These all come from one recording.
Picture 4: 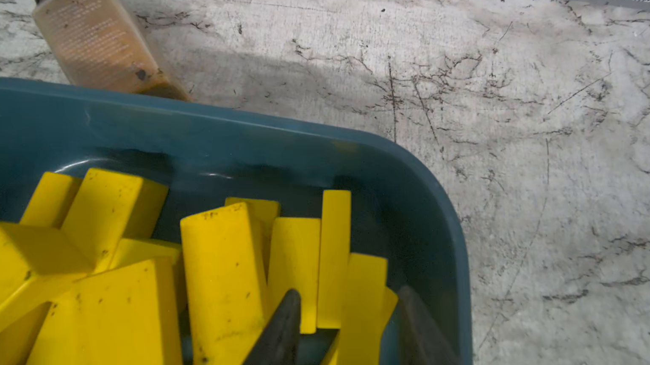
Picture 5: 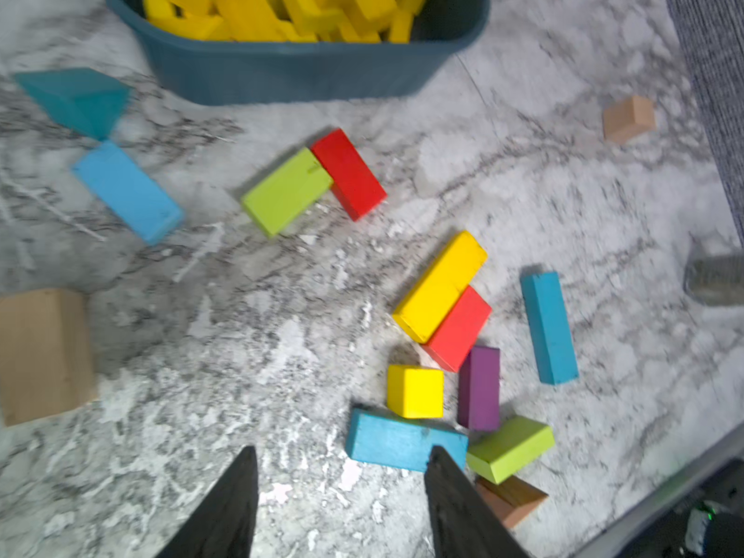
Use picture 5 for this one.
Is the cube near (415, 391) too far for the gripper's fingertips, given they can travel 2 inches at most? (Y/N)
Y.
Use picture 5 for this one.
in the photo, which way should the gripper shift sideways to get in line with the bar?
Right.
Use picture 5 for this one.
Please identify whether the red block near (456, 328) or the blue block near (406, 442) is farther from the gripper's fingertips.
The red block.
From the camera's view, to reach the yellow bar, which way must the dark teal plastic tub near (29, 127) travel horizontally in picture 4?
Right.
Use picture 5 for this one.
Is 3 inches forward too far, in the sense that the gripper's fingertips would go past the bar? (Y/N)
N.
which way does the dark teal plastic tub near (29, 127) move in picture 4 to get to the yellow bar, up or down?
Down.
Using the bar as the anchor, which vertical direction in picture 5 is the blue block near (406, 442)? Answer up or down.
Down.
